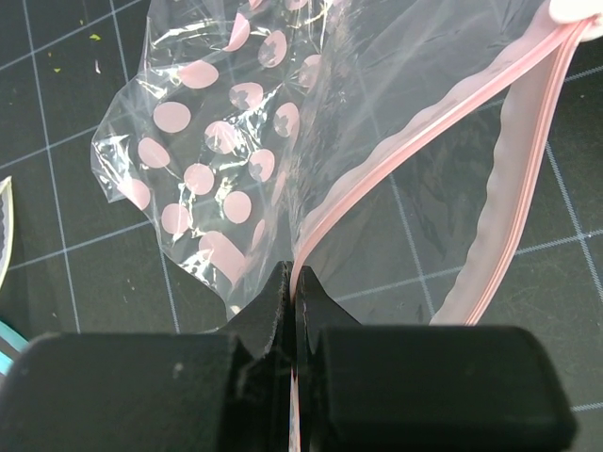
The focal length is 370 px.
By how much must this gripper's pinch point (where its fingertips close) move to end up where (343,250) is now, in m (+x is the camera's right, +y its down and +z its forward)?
(0.035, -0.001, 0.141)

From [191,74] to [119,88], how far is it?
0.078 meters

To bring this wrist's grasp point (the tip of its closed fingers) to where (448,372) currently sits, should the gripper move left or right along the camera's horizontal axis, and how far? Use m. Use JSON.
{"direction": "right", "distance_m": 0.016}

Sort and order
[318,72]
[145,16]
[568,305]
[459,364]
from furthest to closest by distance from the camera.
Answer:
1. [145,16]
2. [318,72]
3. [568,305]
4. [459,364]

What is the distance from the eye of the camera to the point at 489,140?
0.892ft

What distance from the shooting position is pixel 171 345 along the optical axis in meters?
0.034

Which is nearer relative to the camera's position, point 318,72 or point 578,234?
point 578,234

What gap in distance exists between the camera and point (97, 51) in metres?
0.363

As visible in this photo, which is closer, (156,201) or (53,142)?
(156,201)

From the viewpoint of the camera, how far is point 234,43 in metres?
0.326

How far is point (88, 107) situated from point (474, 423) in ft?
1.385

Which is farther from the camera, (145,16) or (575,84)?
(145,16)

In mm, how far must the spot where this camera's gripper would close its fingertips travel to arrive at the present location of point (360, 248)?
146

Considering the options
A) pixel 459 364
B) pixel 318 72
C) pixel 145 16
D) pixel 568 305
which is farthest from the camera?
pixel 145 16

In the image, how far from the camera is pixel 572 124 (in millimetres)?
256

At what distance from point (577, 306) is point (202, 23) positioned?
37.7 cm

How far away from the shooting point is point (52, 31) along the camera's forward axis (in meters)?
0.379

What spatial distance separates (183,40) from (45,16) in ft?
0.563

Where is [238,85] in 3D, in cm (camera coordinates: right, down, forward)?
(-5.6, -12.6, 32.4)

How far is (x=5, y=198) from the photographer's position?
0.373 m

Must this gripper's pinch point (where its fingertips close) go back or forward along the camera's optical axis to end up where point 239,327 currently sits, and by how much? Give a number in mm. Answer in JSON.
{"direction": "back", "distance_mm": 62}

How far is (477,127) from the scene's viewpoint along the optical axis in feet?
0.900

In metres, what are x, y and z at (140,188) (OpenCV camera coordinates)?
(-0.150, -0.036, 0.341)

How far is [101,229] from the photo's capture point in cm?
34.6

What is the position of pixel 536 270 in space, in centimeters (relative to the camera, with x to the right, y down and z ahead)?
(16.3, 3.0, 25.5)

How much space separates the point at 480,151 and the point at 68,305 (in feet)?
1.269
